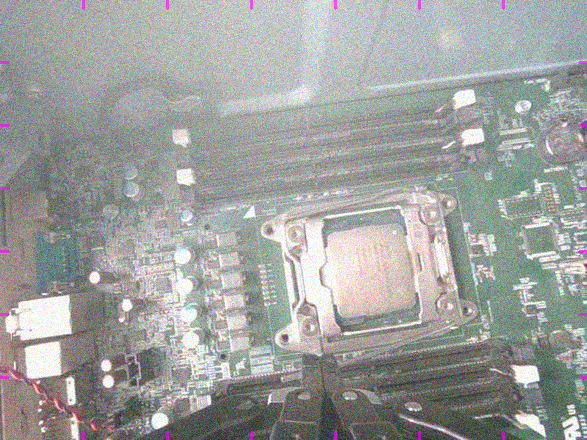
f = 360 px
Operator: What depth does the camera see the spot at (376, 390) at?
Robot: Around 17.6 centimeters.
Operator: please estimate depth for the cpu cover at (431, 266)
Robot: Around 18.1 centimeters.
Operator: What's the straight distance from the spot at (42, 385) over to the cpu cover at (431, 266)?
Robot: Around 19.1 centimeters.
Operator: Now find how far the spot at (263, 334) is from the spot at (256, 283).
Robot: Around 2.6 centimeters.
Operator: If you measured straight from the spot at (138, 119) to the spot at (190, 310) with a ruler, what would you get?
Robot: Around 10.1 centimeters.
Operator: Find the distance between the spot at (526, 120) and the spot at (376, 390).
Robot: Around 16.4 centimeters.
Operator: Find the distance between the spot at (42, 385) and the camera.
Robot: Around 16.3 centimeters.
